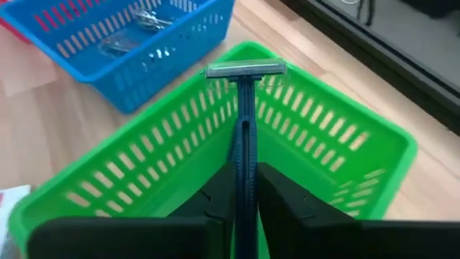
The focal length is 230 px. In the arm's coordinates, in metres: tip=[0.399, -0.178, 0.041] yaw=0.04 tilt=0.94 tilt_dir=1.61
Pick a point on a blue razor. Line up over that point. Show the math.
Blue razor: pixel (244, 108)
Spot straight below the gripper: (250, 171)
Gap right in the picture ≈ -0.002 m
Gap up in the picture ≈ 0.027 m
Picture right, in the arm's axes = (cos(yaw), sin(yaw)) = (cos(0.04), sin(0.04)) = (0.999, 0.040)
Picture up, in the arm's axes = (-sin(yaw), cos(yaw)) = (-0.040, 0.999)
Move = gap right × picture right + gap up × picture up = -0.002 × (0.999, 0.040) + 0.027 × (-0.040, 0.999) = (-0.003, 0.027) m
New position = tip + move = (0.399, -0.178) + (-0.003, 0.027) = (0.396, -0.151) m
Length of the move = √((-0.003)² + 0.027²) = 0.027 m
Lined up already (within 0.02 m)? 0.027 ≥ 0.02, so no
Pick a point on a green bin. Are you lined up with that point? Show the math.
Green bin: pixel (338, 137)
Spot straight below the gripper: (250, 171)
Gap right in the picture ≈ 0.056 m
Gap up in the picture ≈ 0.030 m
Picture right, in the arm's axes = (cos(yaw), sin(yaw)) = (cos(0.04), sin(0.04)) = (0.999, 0.040)
Picture up, in the arm's axes = (-sin(yaw), cos(yaw)) = (-0.040, 0.999)
Move = gap right × picture right + gap up × picture up = 0.056 × (0.999, 0.040) + 0.030 × (-0.040, 0.999) = (0.055, 0.032) m
New position = tip + move = (0.399, -0.178) + (0.055, 0.032) = (0.454, -0.146) m
Length of the move = √(0.055² + 0.032²) = 0.064 m
Lined up (within 0.02 m)? 0.064 ≥ 0.02, so no
